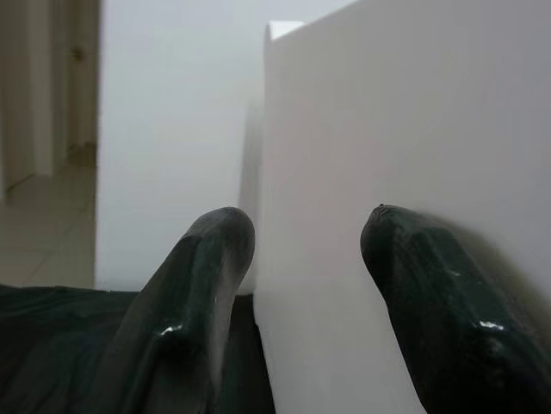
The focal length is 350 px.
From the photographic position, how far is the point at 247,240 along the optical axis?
0.097 meters

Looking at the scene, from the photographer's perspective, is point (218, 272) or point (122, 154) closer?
point (218, 272)

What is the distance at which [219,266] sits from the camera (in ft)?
0.224

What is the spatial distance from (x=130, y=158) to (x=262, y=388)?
31.2 cm

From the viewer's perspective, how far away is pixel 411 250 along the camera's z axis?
7.1 cm

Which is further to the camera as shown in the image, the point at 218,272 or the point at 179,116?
the point at 179,116

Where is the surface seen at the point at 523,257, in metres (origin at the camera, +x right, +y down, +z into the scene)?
(0.049, 0.010, 0.069)

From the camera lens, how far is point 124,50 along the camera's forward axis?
1.301 feet

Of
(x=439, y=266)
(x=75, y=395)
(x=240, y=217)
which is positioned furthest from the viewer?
(x=75, y=395)

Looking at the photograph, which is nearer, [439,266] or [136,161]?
[439,266]

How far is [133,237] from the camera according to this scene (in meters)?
0.462

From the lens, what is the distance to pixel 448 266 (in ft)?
0.208

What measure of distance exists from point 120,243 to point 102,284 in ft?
0.214

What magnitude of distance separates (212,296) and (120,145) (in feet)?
1.367

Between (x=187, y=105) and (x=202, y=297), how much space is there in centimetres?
40.4

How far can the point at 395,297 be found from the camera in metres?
0.077

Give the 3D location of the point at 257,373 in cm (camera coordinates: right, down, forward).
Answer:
(-2.5, 19.3, 40.6)

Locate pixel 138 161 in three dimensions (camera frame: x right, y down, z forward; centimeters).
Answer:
(-17.5, -5.5, 43.6)

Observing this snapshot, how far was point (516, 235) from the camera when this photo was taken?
0.071m

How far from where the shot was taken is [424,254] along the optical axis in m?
0.068

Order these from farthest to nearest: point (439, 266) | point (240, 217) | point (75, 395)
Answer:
point (75, 395)
point (240, 217)
point (439, 266)

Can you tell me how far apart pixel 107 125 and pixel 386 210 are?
0.413 metres

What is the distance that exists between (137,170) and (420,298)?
0.429 m
